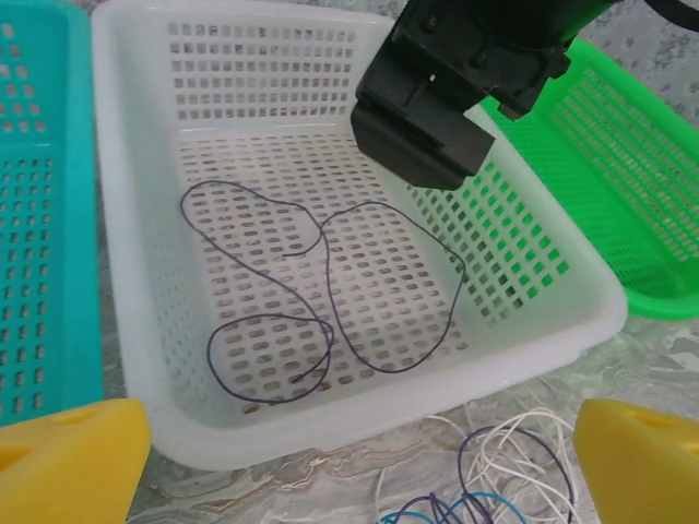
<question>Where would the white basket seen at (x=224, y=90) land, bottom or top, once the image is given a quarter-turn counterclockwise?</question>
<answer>bottom</answer>
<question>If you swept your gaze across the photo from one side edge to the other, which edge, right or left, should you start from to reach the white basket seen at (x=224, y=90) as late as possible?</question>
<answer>right</answer>
